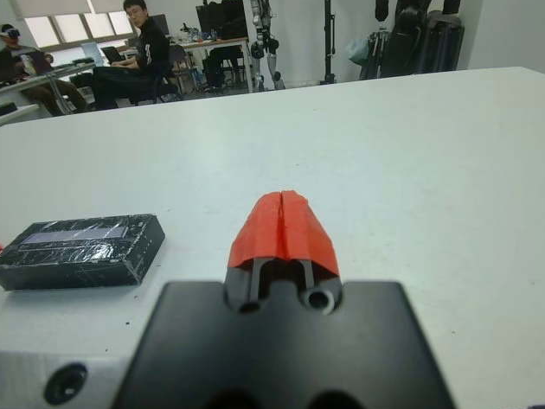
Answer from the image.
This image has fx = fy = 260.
Input: Let me check the distance from pixel 528,28 to pixel 73,152. I need it in meters. No need to be exact. Leave out the unit.
Output: 2.06
Input: Let me check the distance from pixel 83,13 to pixel 29,311. I need it in meters. No need to be exact. Leave out the unit.
Output: 4.80
Input: Let me check the distance from pixel 118,181 to pixel 471,336. I need it in meters. No need to be exact. Leave out the unit.
Output: 0.37
Input: Camera-wise, pixel 83,13 or pixel 528,28, which is closer?
Output: pixel 528,28
Input: the depth at pixel 29,311, in meters? No need to be exact. Leave out the unit.
Output: 0.17
Input: Give me the depth of pixel 73,152. I need it in meters. No need to be exact. Leave out the unit.
Output: 0.44
Input: the camera and pixel 471,336 less than 0.06 m apart?
Output: No.
